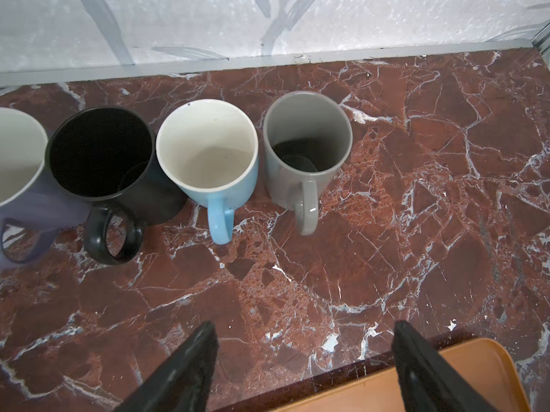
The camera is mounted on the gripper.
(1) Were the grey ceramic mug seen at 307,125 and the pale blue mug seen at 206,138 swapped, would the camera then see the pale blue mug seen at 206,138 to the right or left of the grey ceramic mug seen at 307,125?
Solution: right
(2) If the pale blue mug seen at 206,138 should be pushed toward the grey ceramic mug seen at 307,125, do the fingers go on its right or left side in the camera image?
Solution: left
